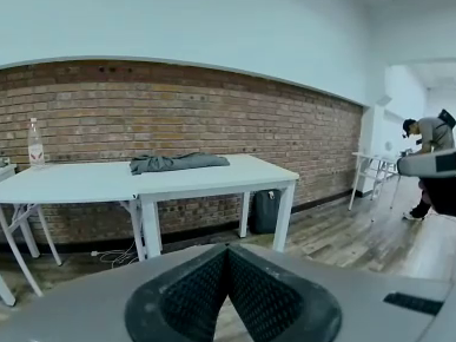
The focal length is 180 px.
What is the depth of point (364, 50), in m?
1.885
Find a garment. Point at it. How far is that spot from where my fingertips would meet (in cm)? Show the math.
Where the fingertips would meet: at (235, 241), depth ≈ 11.0 cm
Garment: at (178, 162), depth ≈ 92.4 cm
Forward = object depth − fingertip depth = 92.4 − 11.0 = 81.4 cm
Right of the fingertips ≈ -24.8 cm
Down from the fingertips ≈ -3.9 cm
Straight-line distance = √(forward² + right² + down²) = √(81.4² + (-24.8)² + (-3.9)²) = 85.2 cm
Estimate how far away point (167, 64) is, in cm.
115.7
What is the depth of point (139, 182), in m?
0.725
